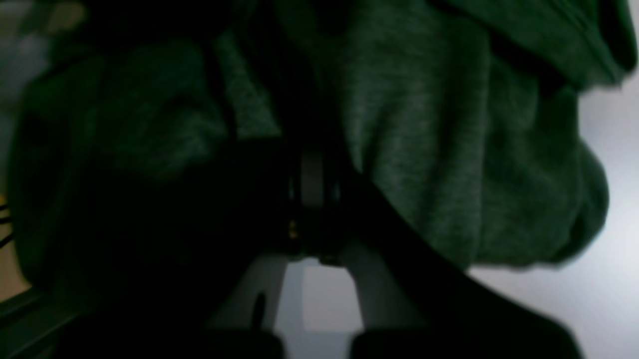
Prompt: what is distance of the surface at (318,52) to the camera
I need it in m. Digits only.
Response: 0.097

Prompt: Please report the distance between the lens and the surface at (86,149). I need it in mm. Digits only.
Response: 102

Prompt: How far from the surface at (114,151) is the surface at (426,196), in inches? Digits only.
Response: 4.6

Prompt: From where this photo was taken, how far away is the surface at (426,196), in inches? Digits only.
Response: 4.1

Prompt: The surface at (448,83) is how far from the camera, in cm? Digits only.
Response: 10.2

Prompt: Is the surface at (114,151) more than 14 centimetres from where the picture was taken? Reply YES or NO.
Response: NO.

